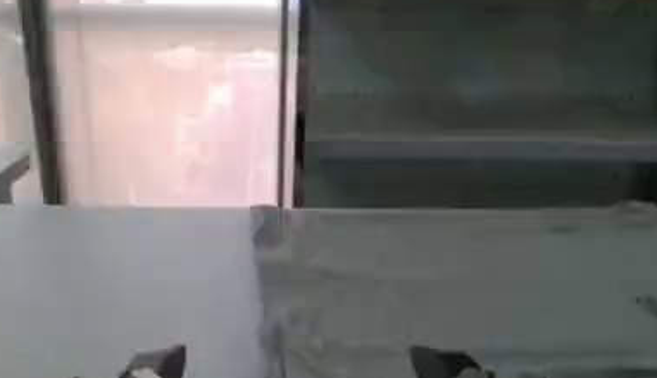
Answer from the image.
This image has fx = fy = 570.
[request] Find the depth of the spot at (x=652, y=194). In m, please. Tell me briefly.
[reply] Depth: 1.54 m.
[request] Which is nearest the camera out of the spot at (x=494, y=189) and the spot seen at (x=523, y=308)? Tell me briefly.
[reply] Should be the spot seen at (x=523, y=308).
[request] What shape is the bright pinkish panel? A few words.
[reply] Roughly rectangular
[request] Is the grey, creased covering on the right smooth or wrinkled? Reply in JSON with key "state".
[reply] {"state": "wrinkled"}
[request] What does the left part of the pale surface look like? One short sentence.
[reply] It looks plain and smooth, with no clear markings.
[request] Could you check which is nearer to the camera, the spot at (x=316, y=347) or the spot at (x=245, y=90)? Tell me briefly.
[reply] The spot at (x=316, y=347) is closer.
